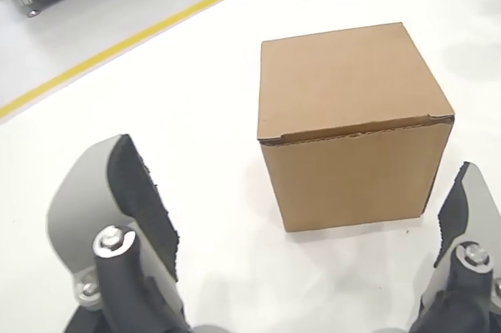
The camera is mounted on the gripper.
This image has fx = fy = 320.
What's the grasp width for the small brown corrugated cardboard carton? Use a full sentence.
The span of the small brown corrugated cardboard carton from edge to edge is 7.9 centimetres.
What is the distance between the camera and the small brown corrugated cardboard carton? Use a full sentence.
The scene depth at the small brown corrugated cardboard carton is 12.9 centimetres.
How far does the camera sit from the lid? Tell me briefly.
The lid sits 14.6 centimetres from the camera.
